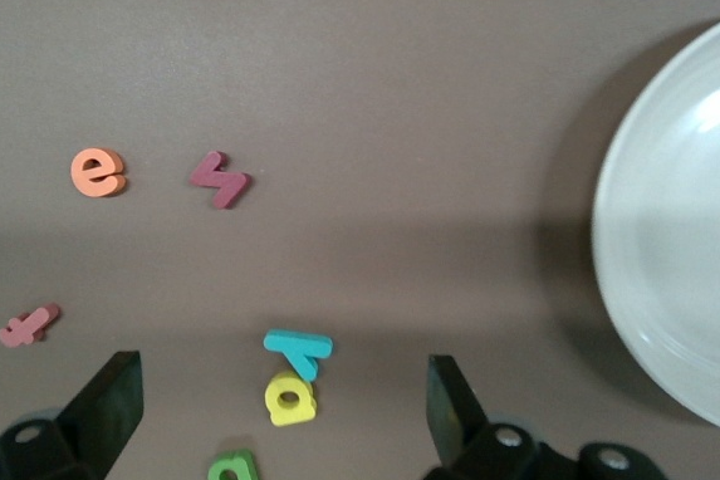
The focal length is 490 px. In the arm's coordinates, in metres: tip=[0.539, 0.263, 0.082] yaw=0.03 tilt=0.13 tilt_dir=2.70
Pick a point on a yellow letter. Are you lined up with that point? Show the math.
Yellow letter: pixel (289, 398)
Spot straight below the gripper: (318, 293)
Gap right in the image ≈ -0.017 m
Gap up in the image ≈ -0.059 m
Image right, in the arm's axes = (cos(yaw), sin(yaw)) = (cos(0.03), sin(0.03)) = (1.000, 0.030)
Image up, in the arm's axes = (-sin(yaw), cos(yaw)) = (-0.030, 1.000)
Move = gap right × image right + gap up × image up = -0.017 × (1.000, 0.030) + (-0.059) × (-0.030, 1.000) = (-0.015, -0.060) m
Goal = tip + move = (0.539, 0.263) + (-0.015, -0.060) = (0.524, 0.203) m
Distance to move = √((-0.015)² + (-0.060)²) = 0.062 m
Lined up (within 0.02 m)? 0.062 ≥ 0.02, so no
